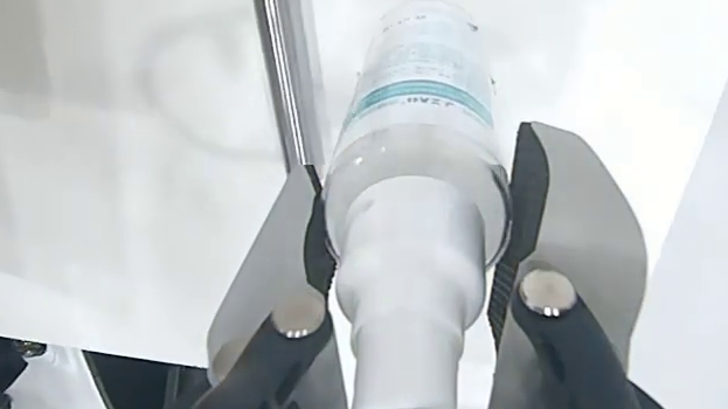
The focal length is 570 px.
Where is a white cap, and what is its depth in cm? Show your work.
Pixel: (410, 281)
Opposite edges: (349, 319), (476, 319)
Span in the image = 476 - 349 = 127 px
Physical span ≈ 2.0 cm
Depth = focal length · physical span / span in the image = 570 · 2.0 / 127 = 9.0 cm
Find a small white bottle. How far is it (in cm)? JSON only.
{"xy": [415, 147], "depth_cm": 10.4}
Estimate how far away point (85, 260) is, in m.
0.309
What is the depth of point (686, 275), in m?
0.966
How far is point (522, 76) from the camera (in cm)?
23.0
